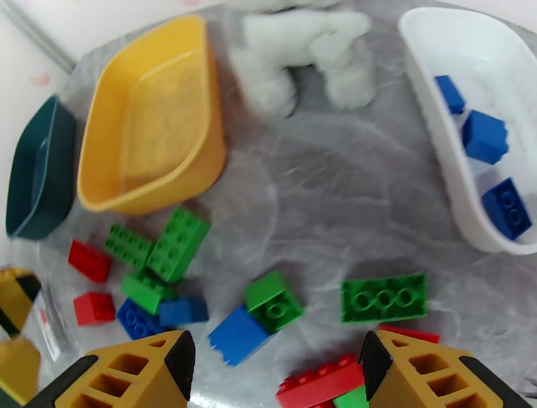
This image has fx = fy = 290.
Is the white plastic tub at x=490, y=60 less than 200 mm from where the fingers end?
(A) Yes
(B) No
B
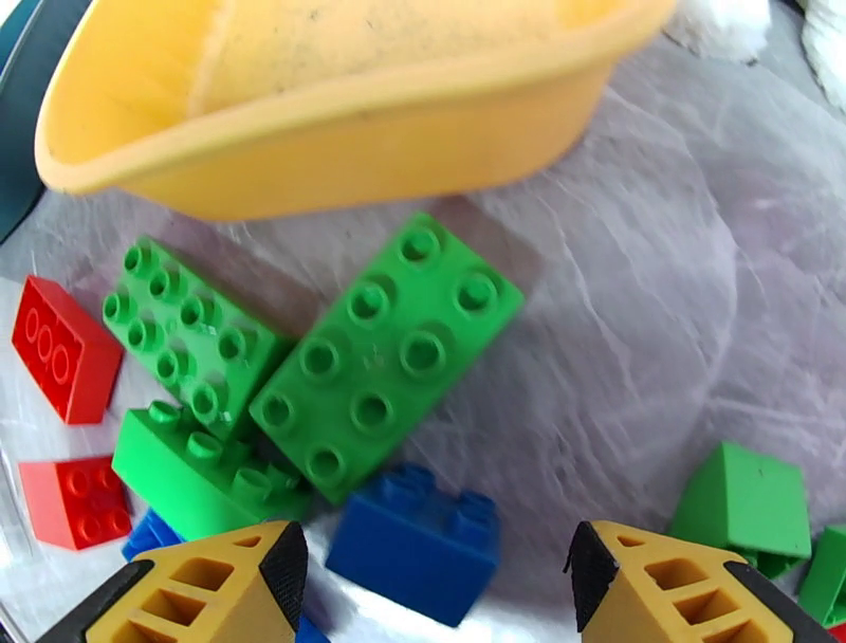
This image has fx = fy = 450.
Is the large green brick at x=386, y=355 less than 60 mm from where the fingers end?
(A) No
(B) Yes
B
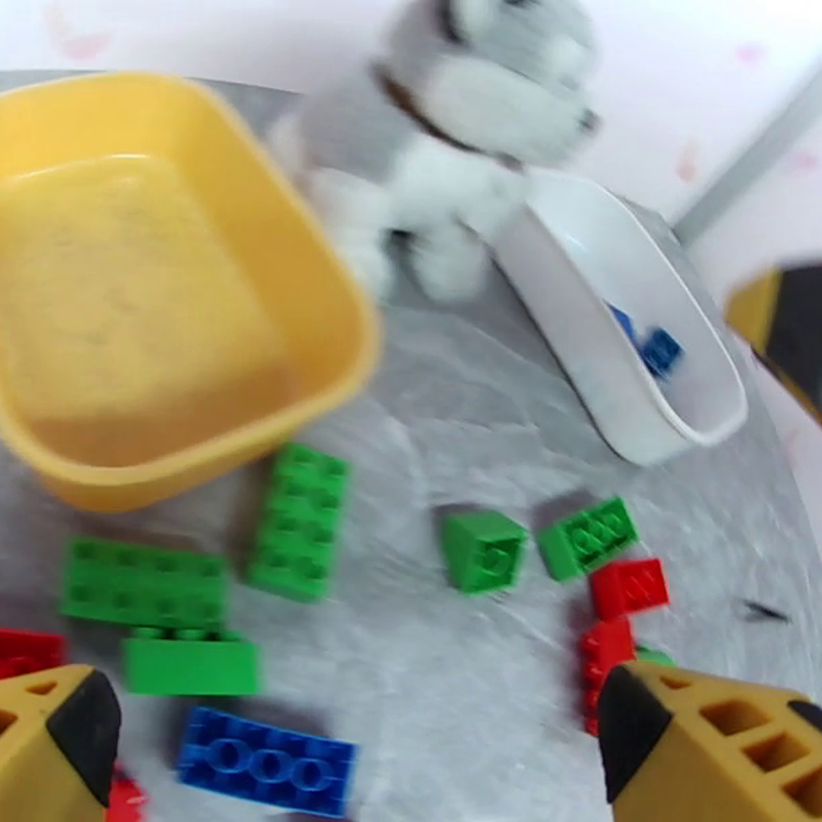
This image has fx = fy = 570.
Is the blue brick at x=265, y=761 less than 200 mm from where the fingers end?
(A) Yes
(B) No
A
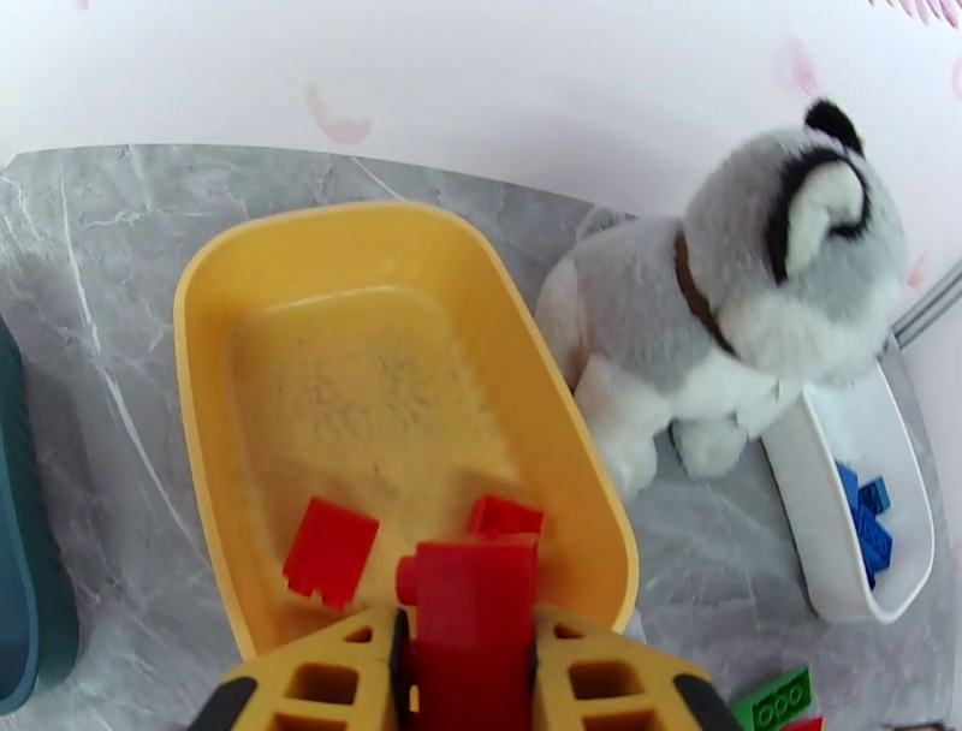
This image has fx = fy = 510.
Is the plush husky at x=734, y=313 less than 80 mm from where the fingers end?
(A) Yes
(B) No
B
